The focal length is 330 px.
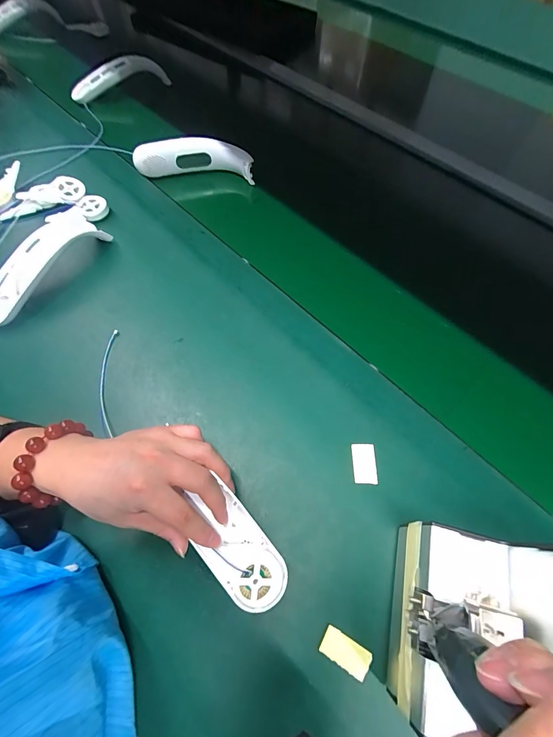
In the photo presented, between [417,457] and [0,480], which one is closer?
[0,480]

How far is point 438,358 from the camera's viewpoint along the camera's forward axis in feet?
1.56

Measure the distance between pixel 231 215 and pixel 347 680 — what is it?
0.66m

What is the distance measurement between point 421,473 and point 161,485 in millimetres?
255

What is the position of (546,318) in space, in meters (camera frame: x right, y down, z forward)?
(0.873, -0.162, 1.064)

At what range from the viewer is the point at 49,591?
9.62 inches

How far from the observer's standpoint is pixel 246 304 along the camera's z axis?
45.0 cm

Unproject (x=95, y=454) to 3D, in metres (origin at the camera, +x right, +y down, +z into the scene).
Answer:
(-0.152, 0.073, 0.277)

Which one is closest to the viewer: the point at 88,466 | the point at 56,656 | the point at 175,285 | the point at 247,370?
the point at 56,656

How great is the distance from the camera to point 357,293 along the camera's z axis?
1.667 feet

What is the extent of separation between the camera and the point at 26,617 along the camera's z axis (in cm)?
22.2

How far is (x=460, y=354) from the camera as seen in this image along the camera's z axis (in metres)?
0.45

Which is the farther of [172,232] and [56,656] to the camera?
[172,232]

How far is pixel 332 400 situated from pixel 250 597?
210 mm

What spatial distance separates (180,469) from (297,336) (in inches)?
8.52

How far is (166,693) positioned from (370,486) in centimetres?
25.0

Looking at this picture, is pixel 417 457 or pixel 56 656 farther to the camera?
pixel 417 457

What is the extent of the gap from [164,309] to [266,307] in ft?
0.47

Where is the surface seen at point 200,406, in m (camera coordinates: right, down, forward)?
(-0.090, 0.045, 0.390)

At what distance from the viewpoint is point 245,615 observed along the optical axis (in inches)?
11.90

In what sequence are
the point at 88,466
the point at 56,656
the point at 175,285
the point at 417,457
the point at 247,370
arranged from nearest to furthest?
the point at 56,656
the point at 88,466
the point at 417,457
the point at 247,370
the point at 175,285

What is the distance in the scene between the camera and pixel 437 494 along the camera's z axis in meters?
0.33

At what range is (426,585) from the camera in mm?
242
